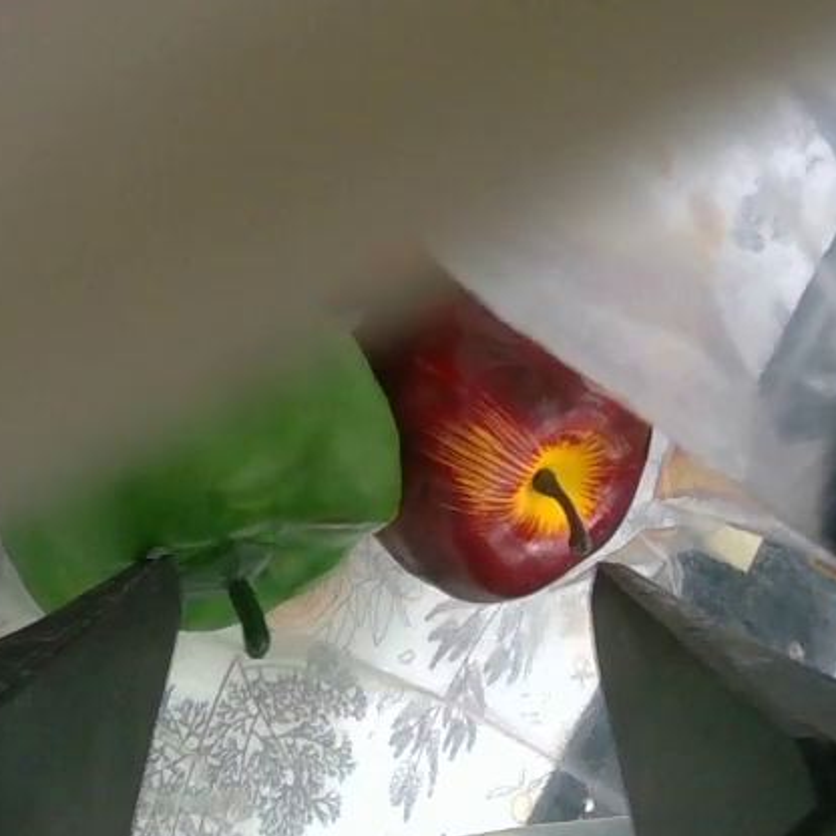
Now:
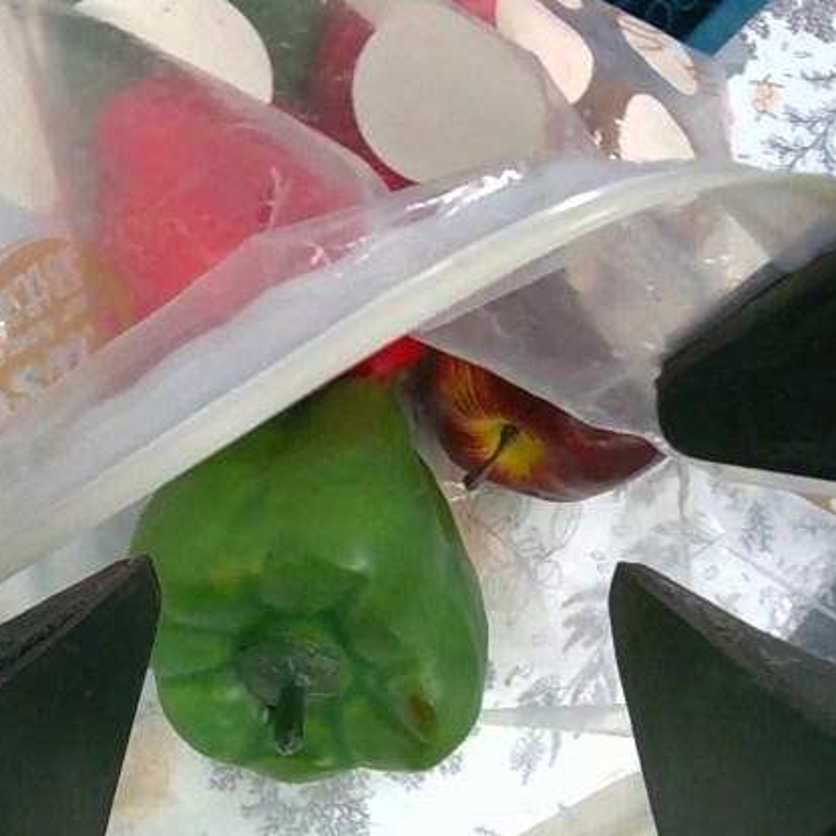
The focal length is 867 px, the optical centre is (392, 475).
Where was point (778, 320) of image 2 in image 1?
moved
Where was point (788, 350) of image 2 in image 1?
moved
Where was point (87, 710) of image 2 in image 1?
on the gripper
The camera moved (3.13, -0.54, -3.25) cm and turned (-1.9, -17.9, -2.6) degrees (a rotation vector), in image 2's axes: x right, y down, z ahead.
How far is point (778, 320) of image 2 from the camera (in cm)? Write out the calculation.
Same point in image 1: it moved, so can't triangulate
Depth ≈ 9.4 cm
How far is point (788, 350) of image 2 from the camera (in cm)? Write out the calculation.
Same point in image 1: it moved, so can't triangulate
Depth ≈ 9.6 cm
